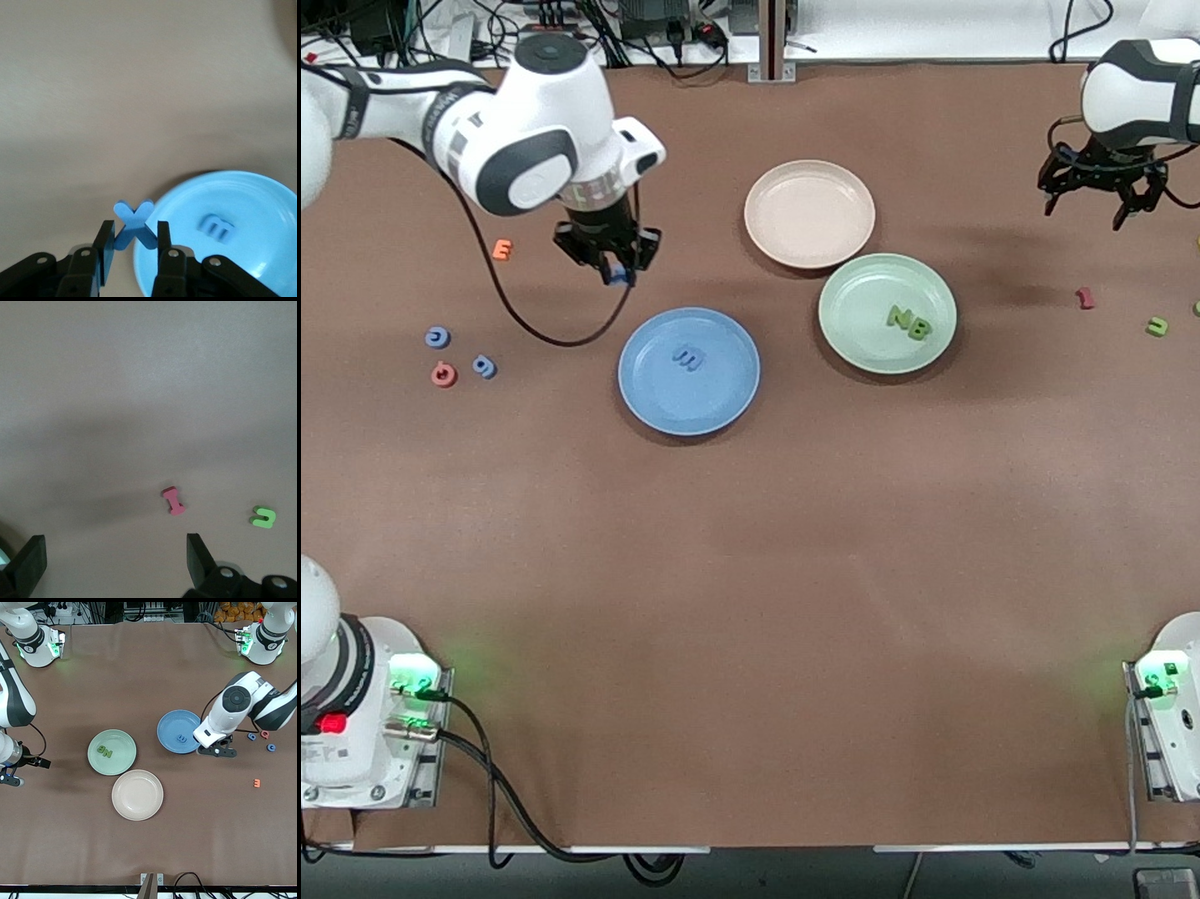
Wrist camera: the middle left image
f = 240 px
1. How far does the pink letter located at x=173, y=500 sit to either side of the jaws? Reply in plain English.
Measured sideways from the fingers, the position of the pink letter located at x=173, y=500 is 2.3 inches right.
2. What's the remaining forward stroke to the pink letter located at x=173, y=500? Reply in plain English.
Depth-wise, along the approach, the pink letter located at x=173, y=500 lies in front of the fingers by 4.3 inches.
